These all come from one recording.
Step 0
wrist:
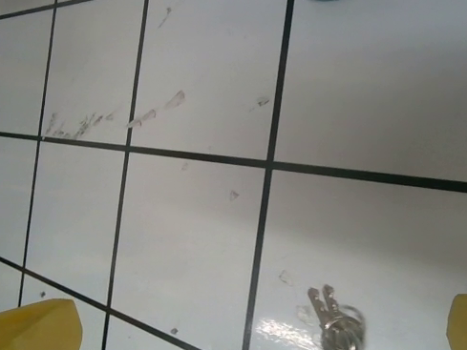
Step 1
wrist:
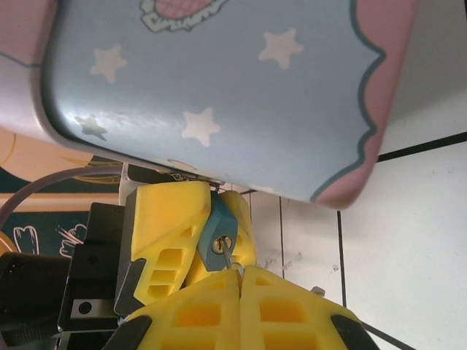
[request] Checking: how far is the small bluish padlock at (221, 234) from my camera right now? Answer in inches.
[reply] 4.4 inches
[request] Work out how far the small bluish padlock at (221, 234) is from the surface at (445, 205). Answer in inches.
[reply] 4.0 inches
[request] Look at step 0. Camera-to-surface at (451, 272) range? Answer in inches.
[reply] 5.2 inches
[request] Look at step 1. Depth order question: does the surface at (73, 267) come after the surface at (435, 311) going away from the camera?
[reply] yes
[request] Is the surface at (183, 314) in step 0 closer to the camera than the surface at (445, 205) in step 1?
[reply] no
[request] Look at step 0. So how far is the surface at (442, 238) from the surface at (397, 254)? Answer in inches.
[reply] 0.7 inches
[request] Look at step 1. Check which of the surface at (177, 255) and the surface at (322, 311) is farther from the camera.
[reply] the surface at (177, 255)
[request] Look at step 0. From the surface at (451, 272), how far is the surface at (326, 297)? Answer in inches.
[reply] 2.0 inches
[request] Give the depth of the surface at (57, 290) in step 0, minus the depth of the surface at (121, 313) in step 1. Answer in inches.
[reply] 5.2 inches
